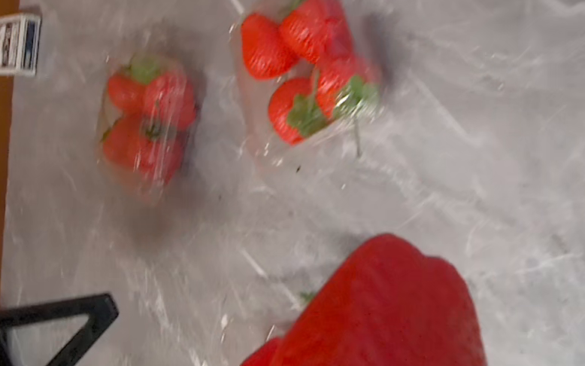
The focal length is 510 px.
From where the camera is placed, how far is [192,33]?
0.438 meters

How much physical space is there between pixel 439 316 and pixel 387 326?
1.1cm

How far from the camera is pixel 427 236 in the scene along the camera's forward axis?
0.278 m

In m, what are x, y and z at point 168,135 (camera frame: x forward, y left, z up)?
(0.406, 0.090, 0.036)

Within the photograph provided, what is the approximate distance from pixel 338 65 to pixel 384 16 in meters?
0.053

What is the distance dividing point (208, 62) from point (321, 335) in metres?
0.359

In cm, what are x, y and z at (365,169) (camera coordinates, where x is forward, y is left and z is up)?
(30.9, -4.6, 0.9)

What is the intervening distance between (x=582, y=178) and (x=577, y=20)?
71 mm

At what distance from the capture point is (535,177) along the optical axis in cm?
23.3

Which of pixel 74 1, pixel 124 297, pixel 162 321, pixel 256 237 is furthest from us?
pixel 74 1

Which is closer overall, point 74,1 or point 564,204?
point 564,204

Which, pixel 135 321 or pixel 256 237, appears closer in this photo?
pixel 256 237

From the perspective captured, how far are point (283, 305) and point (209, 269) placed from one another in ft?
0.269

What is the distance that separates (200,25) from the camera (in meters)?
0.430

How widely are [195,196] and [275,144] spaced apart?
0.099 m

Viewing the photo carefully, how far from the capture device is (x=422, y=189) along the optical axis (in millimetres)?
279

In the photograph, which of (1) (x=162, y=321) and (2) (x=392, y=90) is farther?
(1) (x=162, y=321)

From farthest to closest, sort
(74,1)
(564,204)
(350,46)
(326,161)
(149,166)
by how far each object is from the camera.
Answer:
1. (74,1)
2. (149,166)
3. (326,161)
4. (350,46)
5. (564,204)

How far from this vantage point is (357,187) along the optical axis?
313 mm

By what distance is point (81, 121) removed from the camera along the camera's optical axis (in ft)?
1.882

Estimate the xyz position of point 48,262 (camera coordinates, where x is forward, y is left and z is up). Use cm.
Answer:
(61.5, 25.3, -7.4)

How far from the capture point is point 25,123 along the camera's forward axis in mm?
671

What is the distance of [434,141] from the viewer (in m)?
0.273
